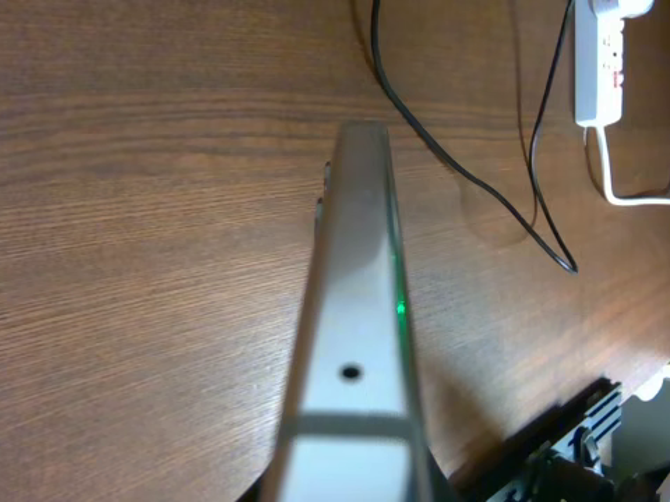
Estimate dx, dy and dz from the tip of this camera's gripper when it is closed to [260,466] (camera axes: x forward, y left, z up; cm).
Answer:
(-2.4, 1.7, 0.1)

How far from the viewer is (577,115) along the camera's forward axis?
0.47 m

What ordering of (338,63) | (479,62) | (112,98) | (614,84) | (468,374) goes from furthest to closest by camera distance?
1. (614,84)
2. (468,374)
3. (479,62)
4. (338,63)
5. (112,98)

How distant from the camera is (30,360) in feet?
0.74

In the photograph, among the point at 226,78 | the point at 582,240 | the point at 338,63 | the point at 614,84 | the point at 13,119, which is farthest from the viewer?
the point at 582,240

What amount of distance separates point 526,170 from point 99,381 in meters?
0.39

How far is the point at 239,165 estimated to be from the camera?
27.2 centimetres

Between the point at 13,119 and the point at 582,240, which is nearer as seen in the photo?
the point at 13,119

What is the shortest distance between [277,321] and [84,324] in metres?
0.11

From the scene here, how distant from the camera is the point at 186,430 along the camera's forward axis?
0.27 m

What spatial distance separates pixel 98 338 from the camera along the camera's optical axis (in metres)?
0.24

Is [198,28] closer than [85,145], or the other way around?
[85,145]

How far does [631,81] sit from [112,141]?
1.925 feet

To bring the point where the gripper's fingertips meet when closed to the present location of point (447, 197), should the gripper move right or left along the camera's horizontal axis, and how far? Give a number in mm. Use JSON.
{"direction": "right", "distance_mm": 88}

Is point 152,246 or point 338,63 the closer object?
point 152,246

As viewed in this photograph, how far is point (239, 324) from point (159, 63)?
152 millimetres

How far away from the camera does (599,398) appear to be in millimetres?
530

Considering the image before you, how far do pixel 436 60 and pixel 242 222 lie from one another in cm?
20.3

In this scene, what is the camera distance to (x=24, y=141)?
0.22 m

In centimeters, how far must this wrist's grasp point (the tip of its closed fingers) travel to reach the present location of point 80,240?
19.3

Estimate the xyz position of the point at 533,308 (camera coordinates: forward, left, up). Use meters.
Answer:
(0.458, -0.207, -0.060)

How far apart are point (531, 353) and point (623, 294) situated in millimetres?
215

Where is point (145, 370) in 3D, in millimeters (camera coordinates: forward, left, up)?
(254, 103, -65)

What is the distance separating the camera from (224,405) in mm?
280

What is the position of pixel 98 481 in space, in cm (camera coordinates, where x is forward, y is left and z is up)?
(24.6, 12.4, -12.2)

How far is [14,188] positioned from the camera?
0.21 m

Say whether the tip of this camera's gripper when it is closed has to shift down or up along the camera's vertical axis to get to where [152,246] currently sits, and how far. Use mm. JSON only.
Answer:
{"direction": "up", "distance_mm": 36}
